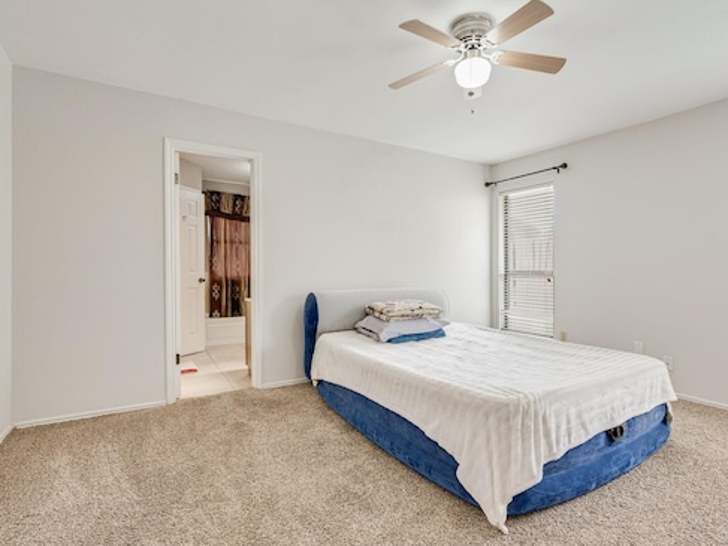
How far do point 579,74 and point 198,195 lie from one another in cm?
443

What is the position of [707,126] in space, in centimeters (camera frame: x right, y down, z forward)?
(274, -117, 288)

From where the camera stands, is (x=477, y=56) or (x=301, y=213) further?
(x=301, y=213)

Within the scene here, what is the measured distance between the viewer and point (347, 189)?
3929 mm

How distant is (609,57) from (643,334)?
7.84 feet

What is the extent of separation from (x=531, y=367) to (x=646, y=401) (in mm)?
617

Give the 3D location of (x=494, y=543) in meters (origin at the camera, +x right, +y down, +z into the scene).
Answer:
(0.52, 1.06, 1.53)

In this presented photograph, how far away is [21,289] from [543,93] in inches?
153

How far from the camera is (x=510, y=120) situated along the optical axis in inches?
133

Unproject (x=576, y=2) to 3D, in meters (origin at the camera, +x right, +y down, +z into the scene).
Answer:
(1.05, -1.33, 1.81)

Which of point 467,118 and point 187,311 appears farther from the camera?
point 187,311

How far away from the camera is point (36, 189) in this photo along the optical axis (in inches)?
110

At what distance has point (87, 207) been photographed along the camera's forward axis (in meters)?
2.93

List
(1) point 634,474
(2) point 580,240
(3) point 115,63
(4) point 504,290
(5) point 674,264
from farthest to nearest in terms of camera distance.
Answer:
(4) point 504,290 → (2) point 580,240 → (5) point 674,264 → (3) point 115,63 → (1) point 634,474

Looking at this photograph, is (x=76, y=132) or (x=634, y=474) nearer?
(x=634, y=474)

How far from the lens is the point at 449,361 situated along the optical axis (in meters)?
2.44

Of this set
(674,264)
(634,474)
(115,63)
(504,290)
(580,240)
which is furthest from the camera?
(504,290)

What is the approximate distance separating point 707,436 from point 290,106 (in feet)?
12.5

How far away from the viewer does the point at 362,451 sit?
2360 millimetres

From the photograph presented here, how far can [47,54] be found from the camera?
2.56 m

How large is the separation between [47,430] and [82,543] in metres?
1.45

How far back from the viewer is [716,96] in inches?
108

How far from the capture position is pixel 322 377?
320 centimetres
